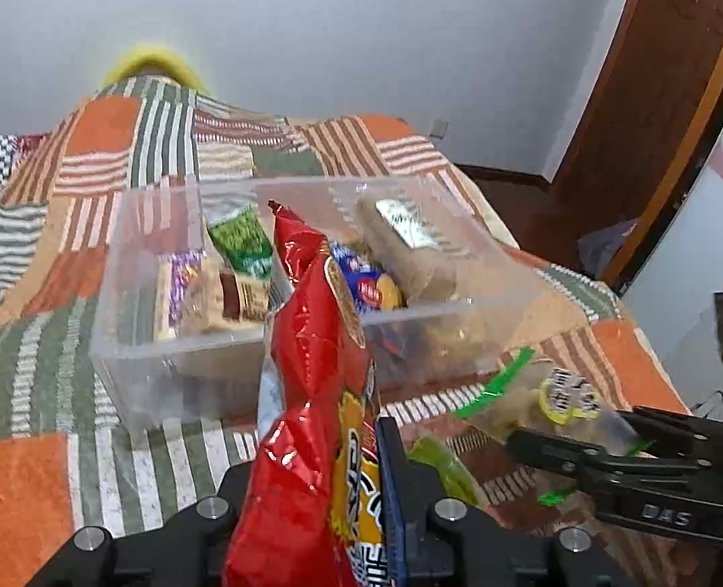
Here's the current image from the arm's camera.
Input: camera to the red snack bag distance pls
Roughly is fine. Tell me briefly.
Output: Depth: 3 inches.
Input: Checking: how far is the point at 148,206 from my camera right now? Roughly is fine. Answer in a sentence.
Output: It's 11 inches away.
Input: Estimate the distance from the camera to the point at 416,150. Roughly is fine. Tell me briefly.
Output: 28 inches.
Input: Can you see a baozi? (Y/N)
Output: N
